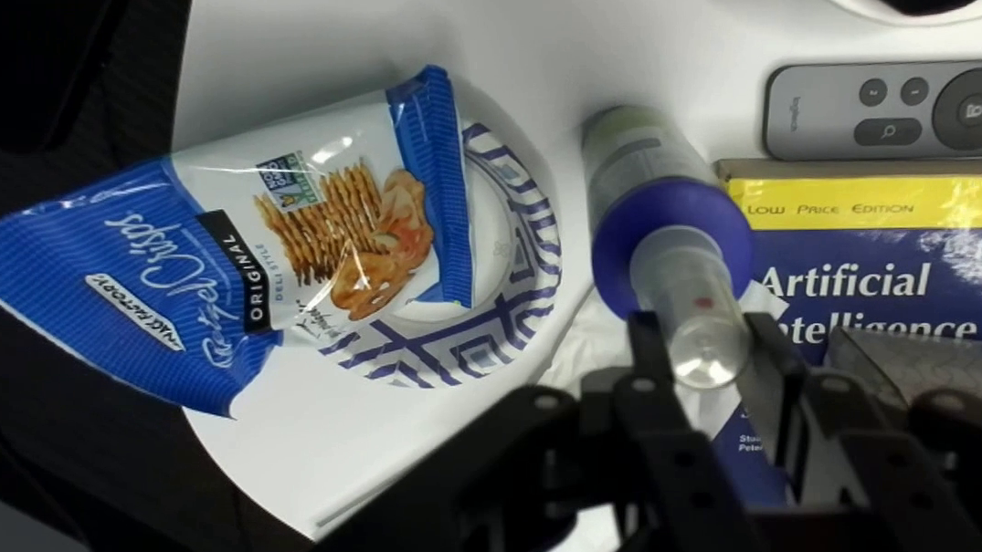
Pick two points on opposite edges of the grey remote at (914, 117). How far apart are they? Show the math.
True span ~ 4.4 cm
Opposite edges: (913, 63), (916, 157)
Span in the image = sqrt((916 - 913)**2 + (157 - 63)**2) = 94 px
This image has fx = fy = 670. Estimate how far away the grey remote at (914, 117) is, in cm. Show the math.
Distance = focal length * true span / span in the image = 670 * 4.4 / 94 = 31.4 cm
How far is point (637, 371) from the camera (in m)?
0.13
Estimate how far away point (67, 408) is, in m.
1.42
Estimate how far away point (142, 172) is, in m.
0.25
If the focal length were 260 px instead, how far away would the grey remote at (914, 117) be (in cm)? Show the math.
Distance = focal length * true span / span in the image = 260 * 4.4 / 94 = 12.2 cm
